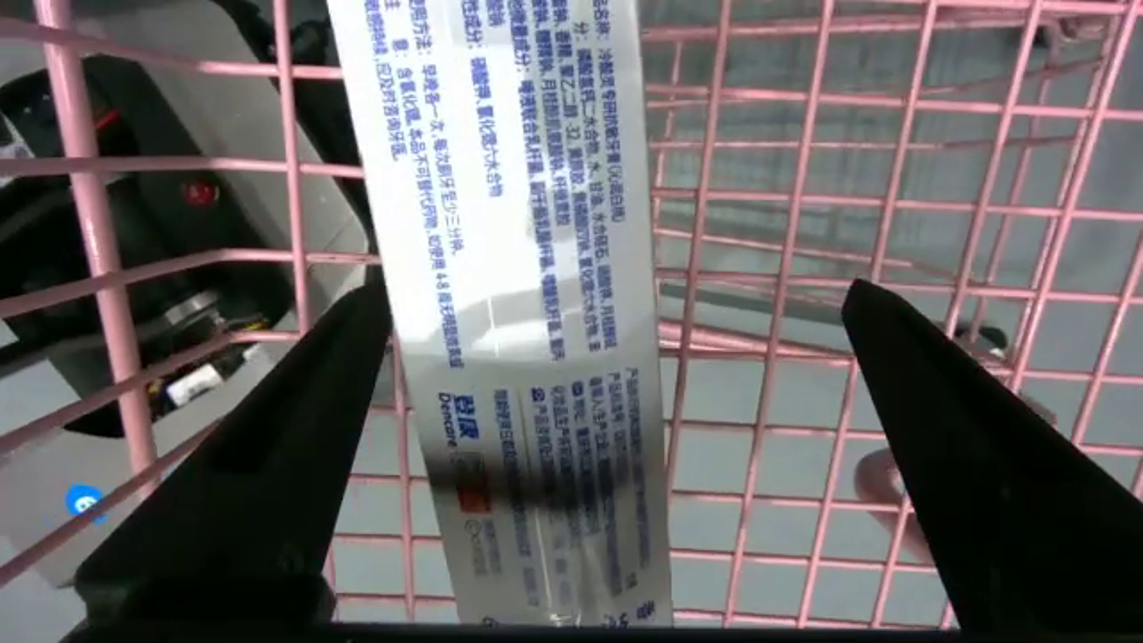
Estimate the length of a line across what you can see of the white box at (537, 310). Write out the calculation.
Actual size: about 4.0 cm
Endpoints: (393, 320), (656, 302)
Apparent size = sqrt((656 - 393)^2 + (320 - 302)^2) = 264 px
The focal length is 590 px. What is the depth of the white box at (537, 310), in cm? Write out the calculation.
Depth = focal length * actual size / apparent size = 590 * 4.0 / 264 = 8.9 cm
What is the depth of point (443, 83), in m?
0.08
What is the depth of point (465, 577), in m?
0.10
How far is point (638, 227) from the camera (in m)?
0.09
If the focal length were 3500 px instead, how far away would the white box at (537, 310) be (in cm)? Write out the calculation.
Depth = focal length * actual size / apparent size = 3500 * 4.0 / 264 = 53.0 cm
